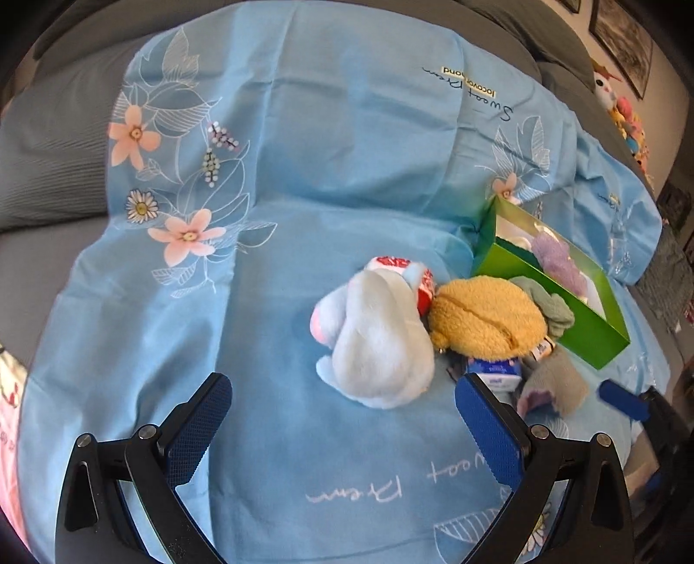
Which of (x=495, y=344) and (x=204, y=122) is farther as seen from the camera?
(x=204, y=122)

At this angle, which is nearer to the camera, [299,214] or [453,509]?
[453,509]

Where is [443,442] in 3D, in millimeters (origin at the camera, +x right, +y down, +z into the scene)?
(79, 117, 181)

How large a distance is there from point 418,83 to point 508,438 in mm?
405

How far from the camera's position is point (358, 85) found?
27.6cm

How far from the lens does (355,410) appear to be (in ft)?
0.633

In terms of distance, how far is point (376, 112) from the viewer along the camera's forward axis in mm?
298

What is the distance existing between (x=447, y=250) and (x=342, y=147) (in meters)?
0.207

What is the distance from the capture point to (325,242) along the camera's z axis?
330 mm

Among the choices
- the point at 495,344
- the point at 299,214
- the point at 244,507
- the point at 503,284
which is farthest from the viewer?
the point at 299,214

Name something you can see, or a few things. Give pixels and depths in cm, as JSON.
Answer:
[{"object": "pale plush toy", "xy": [382, 334], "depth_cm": 15.0}]

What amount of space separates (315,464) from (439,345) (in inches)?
5.50

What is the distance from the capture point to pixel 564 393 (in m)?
0.174

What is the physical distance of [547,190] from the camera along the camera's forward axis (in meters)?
0.362

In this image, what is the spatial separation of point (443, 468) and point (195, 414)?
0.182 meters

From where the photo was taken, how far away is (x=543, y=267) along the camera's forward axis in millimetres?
280

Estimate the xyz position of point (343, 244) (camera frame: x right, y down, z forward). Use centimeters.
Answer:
(-0.1, -6.6, 33.4)

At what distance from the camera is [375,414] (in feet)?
0.632
